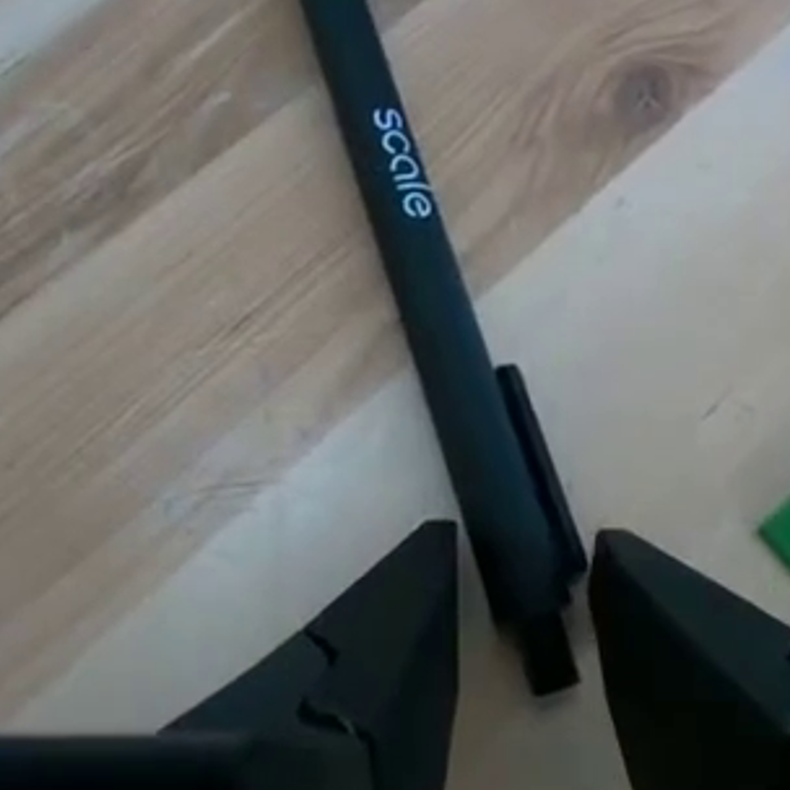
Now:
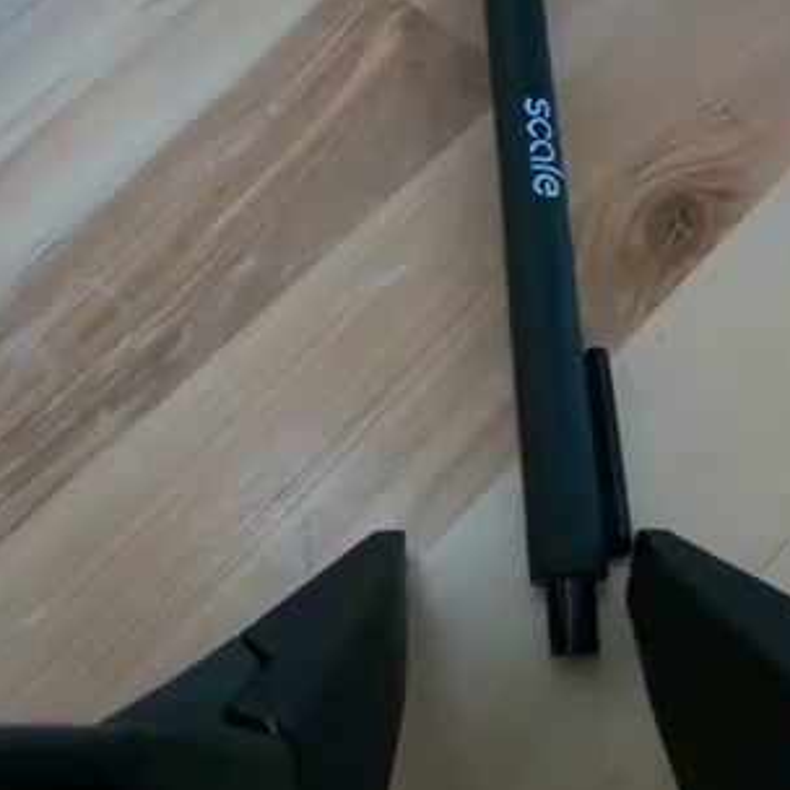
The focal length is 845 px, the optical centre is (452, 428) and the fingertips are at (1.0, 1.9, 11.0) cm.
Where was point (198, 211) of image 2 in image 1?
[171, 41]
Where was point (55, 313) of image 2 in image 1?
[17, 132]
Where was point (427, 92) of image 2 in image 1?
out of view
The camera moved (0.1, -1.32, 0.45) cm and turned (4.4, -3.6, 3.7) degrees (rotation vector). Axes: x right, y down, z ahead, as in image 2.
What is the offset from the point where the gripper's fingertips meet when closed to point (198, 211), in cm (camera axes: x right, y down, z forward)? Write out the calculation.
In image 1: (171, 41)
Lens distortion: small
Corrected for the turn = (171, 41) rotated by (-4.4, 3.6, -3.7) degrees = (215, 140)
Disparity in y = 140 - 211 = -71 px
Pixels from centre = 140 - 428 = -288 px
Depth = (focal length · move down - pixels from centre · move ahead) / disparity = (845 · (-1.32) - (-288) · 0.45) / (-71) = (-1115.4 - (-129.6)) / (-71) = -985.8 / (-71) = 13.9 cm
Right of the camera = (x - centre x) · depth / focal length = (198 - 452) · 13.9 / 845 = -4.2 cm
Down from the camera = (y - centre y) · depth / focal length = (211 - 428) · 13.9 / 845 = -3.6 cm
From the fingertips = (right, down, depth) - fingertips = (-4.2, -3.6, 13.9) - (1.0, 1.9, 11.0) = (-5.2, -5.5, 2.9) cm
Between the fingers? no
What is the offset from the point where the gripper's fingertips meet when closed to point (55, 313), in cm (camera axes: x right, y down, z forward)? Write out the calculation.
In image 1: (17, 132)
Lens distortion: small
Corrected for the turn = (17, 132) rotated by (-4.4, 3.6, -3.7) degrees = (76, 236)
Disparity in y = 236 - 313 = -77 px
Pixels from centre = 236 - 428 = -192 px
Depth = (focal length · move down - pixels from centre · move ahead) / disparity = (845 · (-1.32) - (-192) · 0.45) / (-77) = (-1115.4 - (-86.4)) / (-77) = -1029 / (-77) = 13.4 cm
Right of the camera = (x - centre x) · depth / focal length = (55 - 452) · 13.4 / 845 = -6.3 cm
Down from the camera = (y - centre y) · depth / focal length = (313 - 428) · 13.4 / 845 = -1.8 cm
From the fingertips = (right, down, depth) - fingertips = (-6.3, -1.8, 13.4) - (1.0, 1.9, 11.0) = (-7.3, -3.7, 2.4) cm
Between the fingers? no
